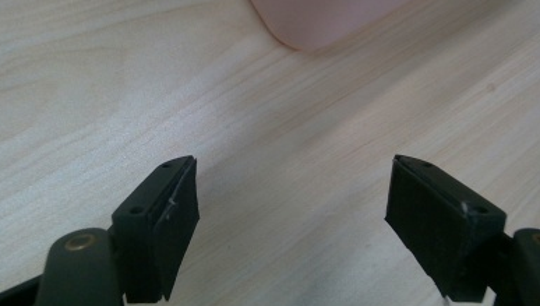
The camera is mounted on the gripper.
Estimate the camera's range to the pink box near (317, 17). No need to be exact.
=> ~12 cm
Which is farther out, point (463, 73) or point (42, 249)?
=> point (463, 73)
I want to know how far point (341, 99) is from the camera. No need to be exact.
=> ~15 cm
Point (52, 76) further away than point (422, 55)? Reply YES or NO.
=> NO
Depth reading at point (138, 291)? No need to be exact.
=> ~7 cm
